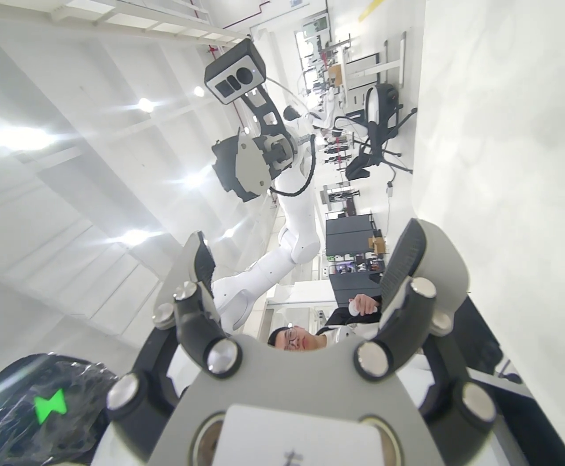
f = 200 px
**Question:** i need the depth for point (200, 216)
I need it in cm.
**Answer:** 540.6 cm

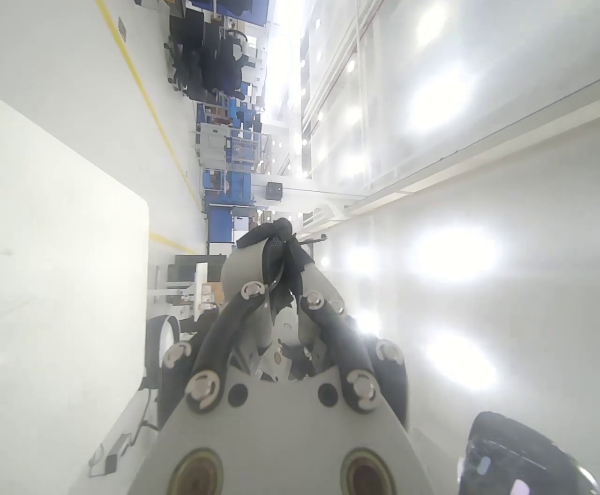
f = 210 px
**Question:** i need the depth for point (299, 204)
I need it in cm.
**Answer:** 644.9 cm

